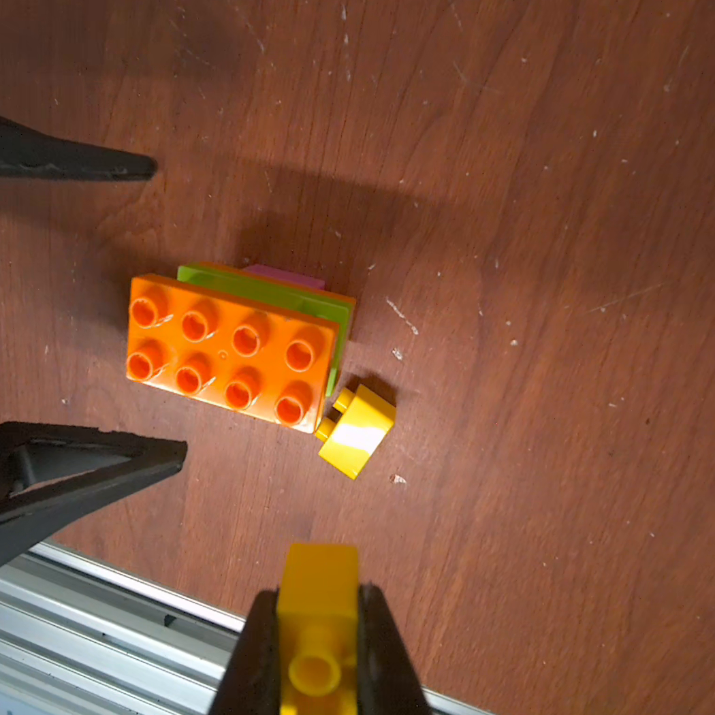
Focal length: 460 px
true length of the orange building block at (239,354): 68mm
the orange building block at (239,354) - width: 35mm
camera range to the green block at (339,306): 167mm
